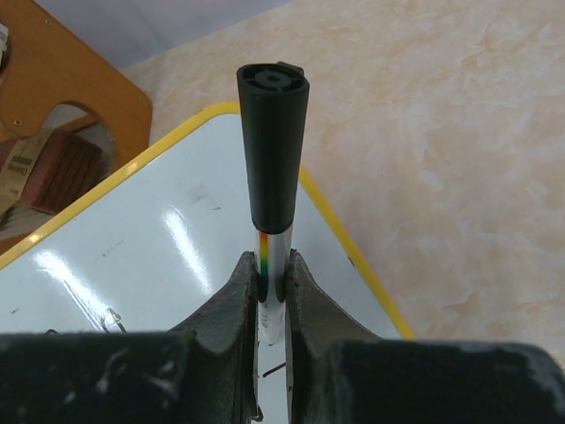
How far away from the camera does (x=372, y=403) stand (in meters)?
0.034

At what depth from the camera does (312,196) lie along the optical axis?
0.594 feet

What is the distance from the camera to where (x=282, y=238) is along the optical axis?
99 mm

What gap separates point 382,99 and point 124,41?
40.8 centimetres

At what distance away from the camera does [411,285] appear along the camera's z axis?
0.988 ft

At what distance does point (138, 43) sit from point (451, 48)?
44.1cm

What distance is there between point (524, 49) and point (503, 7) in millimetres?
56

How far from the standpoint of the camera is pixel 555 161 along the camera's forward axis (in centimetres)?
29.2

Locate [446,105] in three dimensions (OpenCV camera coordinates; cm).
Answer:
(15.2, -9.9, 34.5)

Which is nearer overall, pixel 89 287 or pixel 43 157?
pixel 89 287

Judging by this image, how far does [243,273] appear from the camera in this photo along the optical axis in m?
0.117

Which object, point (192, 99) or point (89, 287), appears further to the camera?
point (192, 99)

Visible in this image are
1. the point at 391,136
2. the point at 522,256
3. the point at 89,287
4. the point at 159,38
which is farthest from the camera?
the point at 159,38

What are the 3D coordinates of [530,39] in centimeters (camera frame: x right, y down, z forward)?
(22.6, -15.6, 33.5)

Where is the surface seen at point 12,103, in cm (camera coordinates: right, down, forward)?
(-24.2, -9.7, 33.7)

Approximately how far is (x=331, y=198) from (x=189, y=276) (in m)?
0.194

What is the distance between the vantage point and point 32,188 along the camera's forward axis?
17.16 inches

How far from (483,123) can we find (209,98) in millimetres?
317

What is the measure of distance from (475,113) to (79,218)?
322mm

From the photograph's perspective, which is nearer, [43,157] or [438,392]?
[438,392]

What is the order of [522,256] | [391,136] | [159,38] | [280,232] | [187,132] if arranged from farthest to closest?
[159,38]
[391,136]
[522,256]
[187,132]
[280,232]

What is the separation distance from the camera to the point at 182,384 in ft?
0.118

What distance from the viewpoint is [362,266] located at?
18.8 centimetres
